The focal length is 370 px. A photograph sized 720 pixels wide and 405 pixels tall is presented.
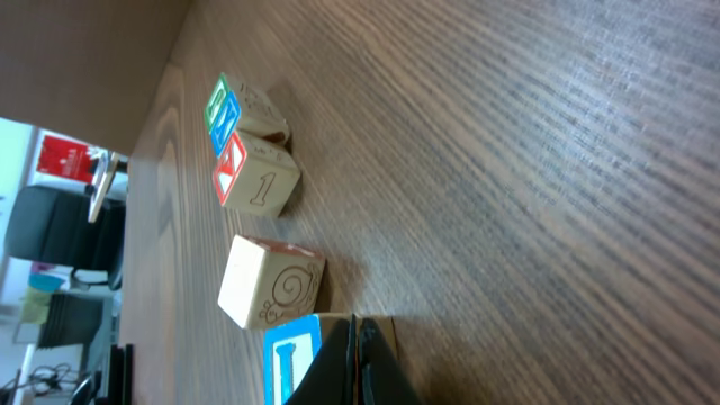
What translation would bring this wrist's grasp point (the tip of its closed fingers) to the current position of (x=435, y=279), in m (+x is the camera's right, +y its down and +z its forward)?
(0.024, -0.011, 0.016)

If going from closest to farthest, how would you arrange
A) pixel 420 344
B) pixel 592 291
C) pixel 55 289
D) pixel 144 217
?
pixel 592 291, pixel 420 344, pixel 144 217, pixel 55 289

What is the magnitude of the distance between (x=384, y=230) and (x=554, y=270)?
58 millimetres

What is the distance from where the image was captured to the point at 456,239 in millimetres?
108

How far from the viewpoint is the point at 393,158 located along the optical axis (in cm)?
13.5

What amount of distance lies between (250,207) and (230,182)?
1.6 cm

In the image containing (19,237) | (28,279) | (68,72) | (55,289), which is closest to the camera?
(68,72)

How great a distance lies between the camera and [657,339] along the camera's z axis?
0.229ft

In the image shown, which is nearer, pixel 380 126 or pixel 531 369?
pixel 531 369

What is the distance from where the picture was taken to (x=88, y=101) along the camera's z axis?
55.9 cm

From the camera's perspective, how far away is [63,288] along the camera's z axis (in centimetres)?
250.2

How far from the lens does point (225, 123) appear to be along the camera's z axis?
0.194 m

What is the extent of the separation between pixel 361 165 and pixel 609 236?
90 mm

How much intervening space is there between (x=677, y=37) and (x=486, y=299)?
0.239 ft

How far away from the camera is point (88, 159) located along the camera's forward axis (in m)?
1.723

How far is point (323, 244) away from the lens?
0.513 ft

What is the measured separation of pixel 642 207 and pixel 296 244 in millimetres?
131

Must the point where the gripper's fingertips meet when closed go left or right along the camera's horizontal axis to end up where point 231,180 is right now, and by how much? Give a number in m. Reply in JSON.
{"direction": "left", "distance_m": 0.058}

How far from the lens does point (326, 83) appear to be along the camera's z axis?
183 millimetres

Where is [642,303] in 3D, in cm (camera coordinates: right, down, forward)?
(5.8, 2.0, 7.3)

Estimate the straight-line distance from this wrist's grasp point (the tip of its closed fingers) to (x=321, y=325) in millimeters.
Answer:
11

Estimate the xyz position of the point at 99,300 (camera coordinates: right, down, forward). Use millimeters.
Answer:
(-1905, 735, 2680)

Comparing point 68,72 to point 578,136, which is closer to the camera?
point 578,136

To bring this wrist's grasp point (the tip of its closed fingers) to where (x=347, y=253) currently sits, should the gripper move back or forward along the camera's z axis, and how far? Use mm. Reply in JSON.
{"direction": "forward", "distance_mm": 49}

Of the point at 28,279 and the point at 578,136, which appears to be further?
the point at 28,279

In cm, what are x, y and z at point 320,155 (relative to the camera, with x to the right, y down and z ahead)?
(-1.7, -2.2, 17.3)
